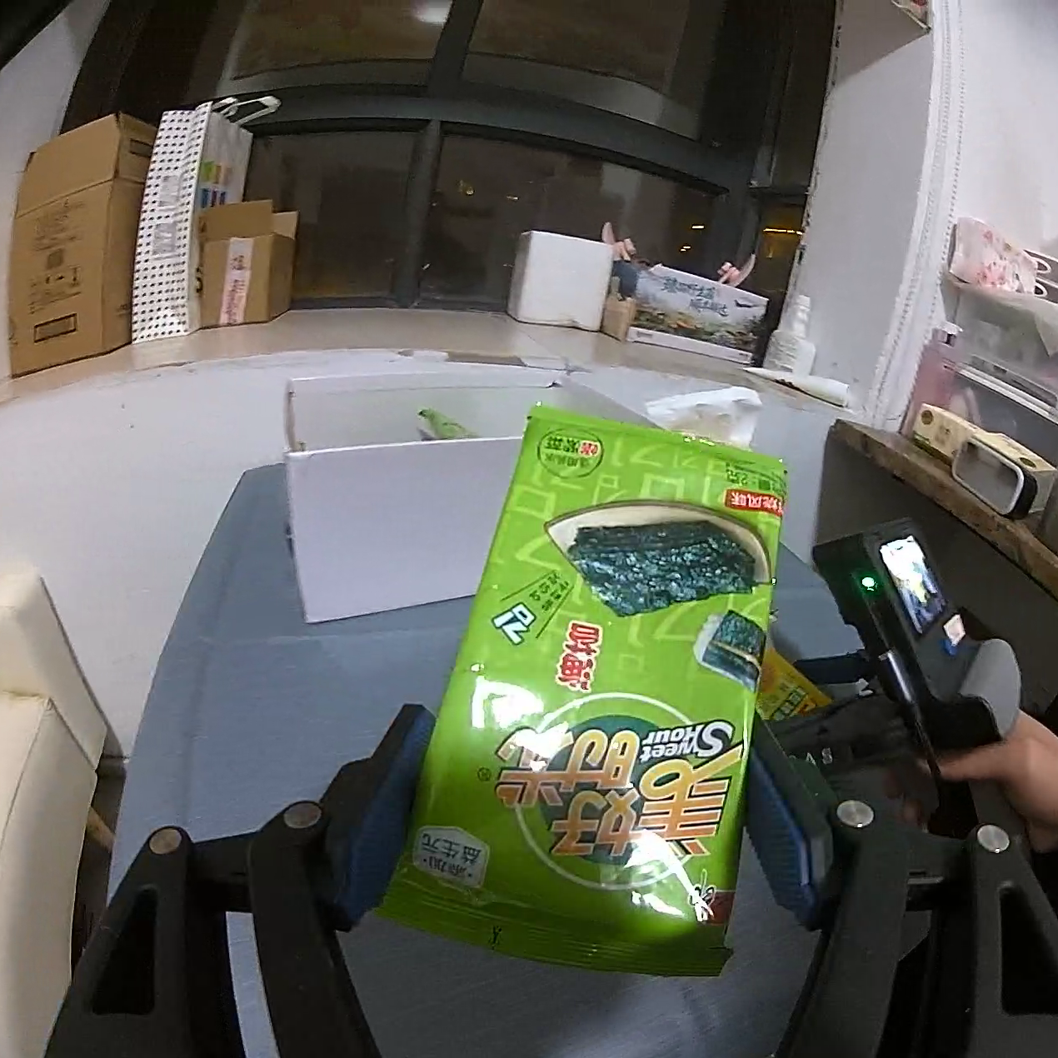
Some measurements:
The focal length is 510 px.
Prompt: Seen in the photo, is the green packet positioned left or right of the white box @ <391, 513>?
Response: right

Prompt: is the white box @ <391, 513> farther from the camera than the tissue box @ <558, 283> or closer? one word please
Response: closer

Prompt: If the fingers spread to 3 centimetres, is the green packet too wide for them? (Y/N)
Response: Y

Prompt: If the robot picked up the green packet and carried it over to the white box @ <391, 513>, would it move up or down in the image?
Response: up

Prompt: If the robot picked up the white box @ <391, 513>, which horizontal direction would it need to carry it to reach the tissue box @ <558, 283>?
Response: right

Prompt: The white box @ <391, 513> doesn't move. Which direction in the frame, up or down, does the tissue box @ <558, 283> have to travel to reach it?
Response: down

